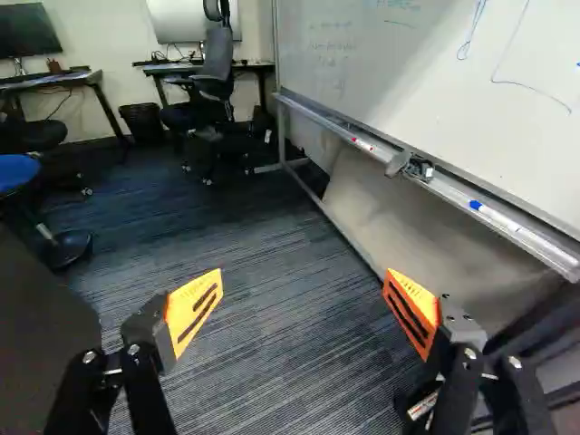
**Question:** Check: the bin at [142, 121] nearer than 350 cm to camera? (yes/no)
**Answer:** yes

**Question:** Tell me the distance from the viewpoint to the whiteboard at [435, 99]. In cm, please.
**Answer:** 59.7 cm

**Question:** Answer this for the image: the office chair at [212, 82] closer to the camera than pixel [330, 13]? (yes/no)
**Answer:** no

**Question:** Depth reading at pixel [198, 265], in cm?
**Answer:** 122.8 cm

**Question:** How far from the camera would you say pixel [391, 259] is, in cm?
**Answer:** 110.4 cm

